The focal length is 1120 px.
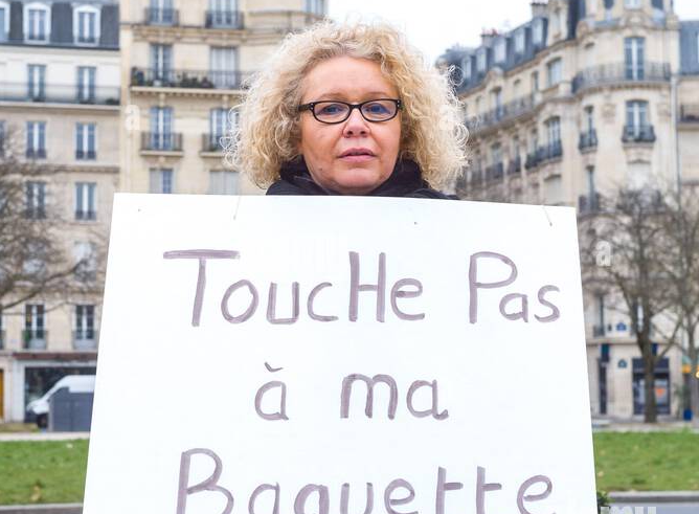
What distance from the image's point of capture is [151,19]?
55.0 meters

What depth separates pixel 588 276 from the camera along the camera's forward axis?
4380cm

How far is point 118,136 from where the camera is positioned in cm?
5424

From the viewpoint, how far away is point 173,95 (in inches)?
2146

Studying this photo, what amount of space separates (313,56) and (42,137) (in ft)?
176

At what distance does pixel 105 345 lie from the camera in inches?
89.4

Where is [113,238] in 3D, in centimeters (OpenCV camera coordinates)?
(-52, -4, 243)

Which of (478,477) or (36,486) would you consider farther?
(36,486)

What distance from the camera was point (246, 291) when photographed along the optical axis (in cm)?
237

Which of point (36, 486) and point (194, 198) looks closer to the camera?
point (194, 198)

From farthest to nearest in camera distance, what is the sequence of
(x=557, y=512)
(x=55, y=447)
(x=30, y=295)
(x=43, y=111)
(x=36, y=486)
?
(x=43, y=111) > (x=30, y=295) > (x=55, y=447) > (x=36, y=486) > (x=557, y=512)

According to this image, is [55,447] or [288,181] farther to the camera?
[55,447]

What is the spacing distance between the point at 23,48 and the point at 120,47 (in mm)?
4726

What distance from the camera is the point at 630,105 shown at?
189ft

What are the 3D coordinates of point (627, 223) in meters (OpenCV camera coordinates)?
(11.26, -1.34, 46.07)

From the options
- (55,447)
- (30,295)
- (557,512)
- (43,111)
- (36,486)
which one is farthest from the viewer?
(43,111)

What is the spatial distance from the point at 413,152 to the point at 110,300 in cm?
78

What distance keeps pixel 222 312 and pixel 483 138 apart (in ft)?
218

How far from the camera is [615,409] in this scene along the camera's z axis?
183 feet

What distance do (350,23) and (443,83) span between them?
262mm

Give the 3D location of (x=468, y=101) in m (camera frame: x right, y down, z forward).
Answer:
(7.16, -9.43, 68.55)

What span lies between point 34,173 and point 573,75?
105 feet

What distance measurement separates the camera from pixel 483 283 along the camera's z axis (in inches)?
97.1
